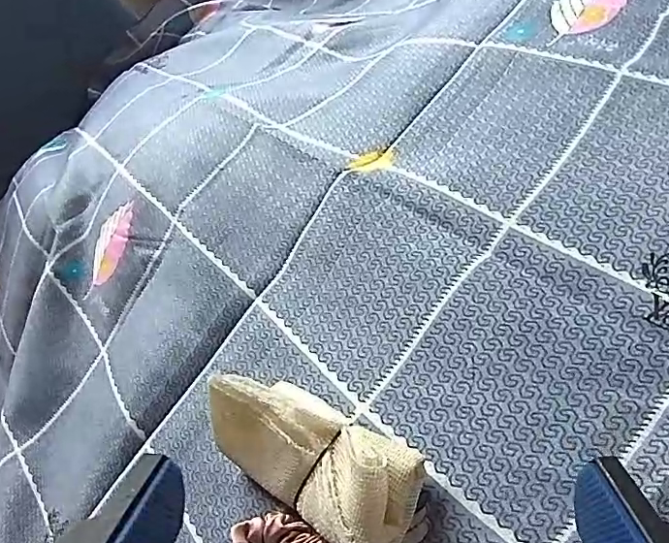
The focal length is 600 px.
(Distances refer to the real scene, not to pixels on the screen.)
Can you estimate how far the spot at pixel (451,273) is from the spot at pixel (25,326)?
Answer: 37.1 cm
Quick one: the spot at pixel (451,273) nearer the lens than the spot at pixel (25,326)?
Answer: yes
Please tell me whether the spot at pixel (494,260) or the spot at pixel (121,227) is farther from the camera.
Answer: the spot at pixel (121,227)
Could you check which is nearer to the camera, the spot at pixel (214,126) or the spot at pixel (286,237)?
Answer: the spot at pixel (286,237)
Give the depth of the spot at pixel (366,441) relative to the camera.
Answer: 21.5 cm
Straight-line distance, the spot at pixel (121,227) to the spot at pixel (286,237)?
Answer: 16.1 cm
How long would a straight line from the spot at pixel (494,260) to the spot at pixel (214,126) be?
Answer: 25.8 cm
